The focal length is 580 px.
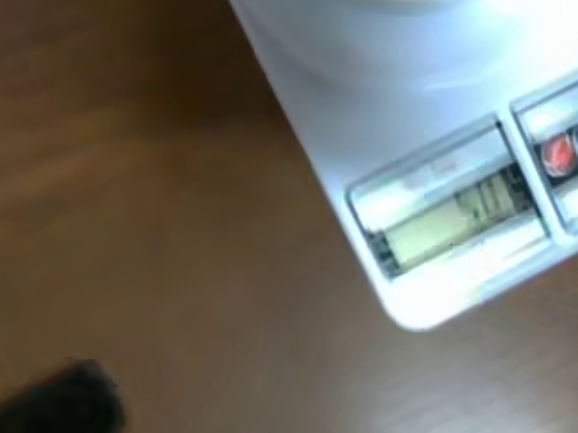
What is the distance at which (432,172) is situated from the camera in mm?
217

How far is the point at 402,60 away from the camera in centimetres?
18.8

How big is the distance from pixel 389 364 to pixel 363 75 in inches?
4.76

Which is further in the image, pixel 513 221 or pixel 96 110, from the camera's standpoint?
pixel 96 110

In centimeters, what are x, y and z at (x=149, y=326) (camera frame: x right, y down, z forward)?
(-5.6, 4.5, 25.0)

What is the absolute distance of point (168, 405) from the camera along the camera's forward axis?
249 mm

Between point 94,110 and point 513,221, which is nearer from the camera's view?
point 513,221

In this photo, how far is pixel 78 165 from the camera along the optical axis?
9.95 inches

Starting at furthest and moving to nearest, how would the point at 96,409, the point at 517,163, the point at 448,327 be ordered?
the point at 448,327
the point at 517,163
the point at 96,409

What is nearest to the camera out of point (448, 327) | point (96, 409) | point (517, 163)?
point (96, 409)

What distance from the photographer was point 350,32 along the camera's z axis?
0.185m

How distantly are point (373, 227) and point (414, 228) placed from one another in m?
0.016

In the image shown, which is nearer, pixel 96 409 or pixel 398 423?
pixel 96 409

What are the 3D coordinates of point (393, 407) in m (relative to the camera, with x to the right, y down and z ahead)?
(0.044, 0.080, 0.239)

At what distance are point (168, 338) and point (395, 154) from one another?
0.121m

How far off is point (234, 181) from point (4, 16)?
0.390 feet

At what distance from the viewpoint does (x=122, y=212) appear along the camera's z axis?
25.1 cm

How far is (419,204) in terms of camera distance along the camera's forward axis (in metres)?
0.218

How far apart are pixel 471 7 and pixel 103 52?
0.504 ft

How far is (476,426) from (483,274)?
6.7cm

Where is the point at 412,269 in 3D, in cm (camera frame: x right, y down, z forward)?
(4.9, 2.1, 22.1)

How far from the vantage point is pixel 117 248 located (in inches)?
9.88

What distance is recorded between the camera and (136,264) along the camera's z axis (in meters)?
0.250
